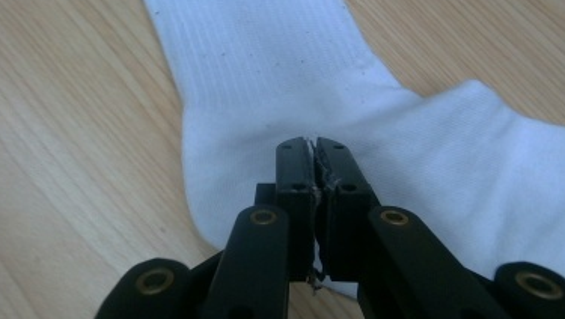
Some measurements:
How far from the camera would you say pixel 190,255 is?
0.104 metres
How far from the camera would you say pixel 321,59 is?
0.125 metres
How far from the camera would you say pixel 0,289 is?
0.095 metres
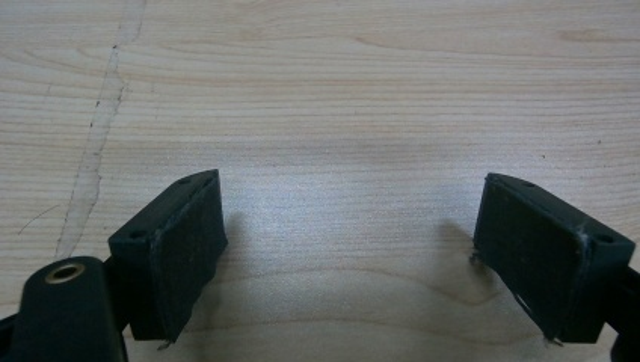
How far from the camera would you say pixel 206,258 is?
0.085 metres
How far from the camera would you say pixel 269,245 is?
0.123 metres
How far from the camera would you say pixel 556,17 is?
0.172 metres
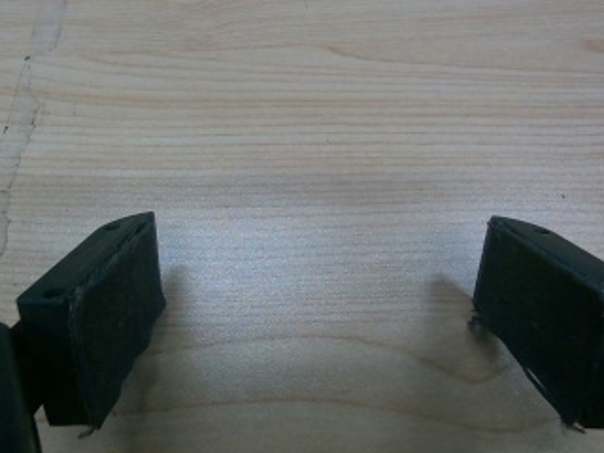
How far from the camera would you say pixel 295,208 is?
0.136 metres
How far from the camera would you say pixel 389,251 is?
0.132 metres
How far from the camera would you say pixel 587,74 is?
0.166 metres
